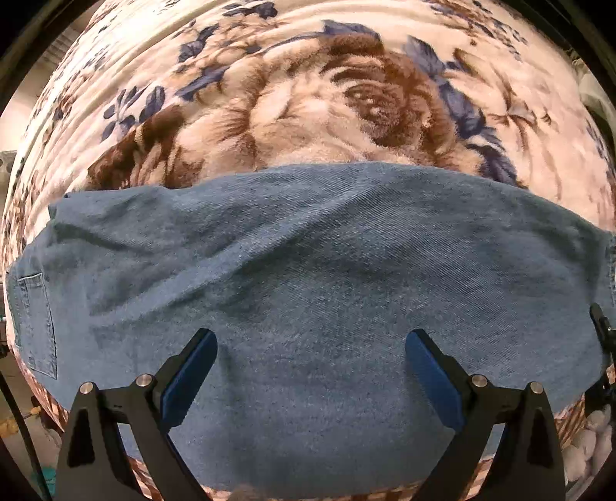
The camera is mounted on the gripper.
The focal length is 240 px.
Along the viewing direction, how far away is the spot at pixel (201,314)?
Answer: 12.6 cm
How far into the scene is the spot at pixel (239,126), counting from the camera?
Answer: 16.0 cm
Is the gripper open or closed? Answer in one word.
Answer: Open
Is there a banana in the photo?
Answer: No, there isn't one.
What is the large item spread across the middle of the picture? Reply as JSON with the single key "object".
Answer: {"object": "blue denim garment"}
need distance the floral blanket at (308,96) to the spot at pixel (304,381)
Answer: 20.1 cm
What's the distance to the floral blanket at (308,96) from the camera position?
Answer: 15.7 cm
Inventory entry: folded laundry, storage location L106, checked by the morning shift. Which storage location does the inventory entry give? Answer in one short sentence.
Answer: The storage location is L106.
